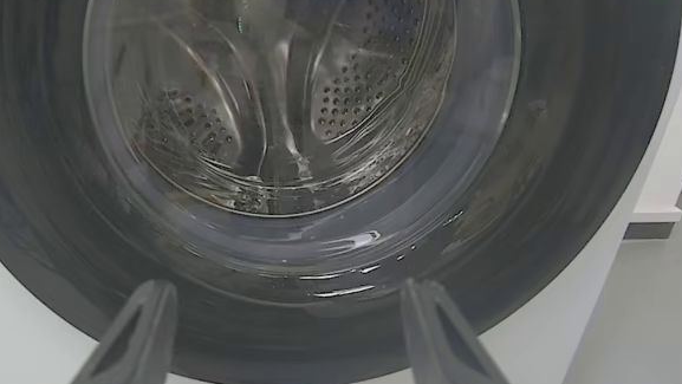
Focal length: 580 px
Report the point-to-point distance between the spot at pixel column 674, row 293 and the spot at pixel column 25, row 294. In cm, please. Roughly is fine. 117 cm
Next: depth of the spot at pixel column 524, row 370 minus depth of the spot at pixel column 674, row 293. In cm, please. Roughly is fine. -57 cm
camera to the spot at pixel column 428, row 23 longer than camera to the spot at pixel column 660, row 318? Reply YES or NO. NO
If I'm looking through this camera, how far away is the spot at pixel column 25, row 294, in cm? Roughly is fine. 44 cm
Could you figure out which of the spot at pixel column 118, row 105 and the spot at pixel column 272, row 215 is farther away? the spot at pixel column 272, row 215
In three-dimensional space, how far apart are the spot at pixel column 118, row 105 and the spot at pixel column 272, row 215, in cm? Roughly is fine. 15 cm
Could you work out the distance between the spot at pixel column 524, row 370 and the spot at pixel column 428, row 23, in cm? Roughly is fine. 36 cm
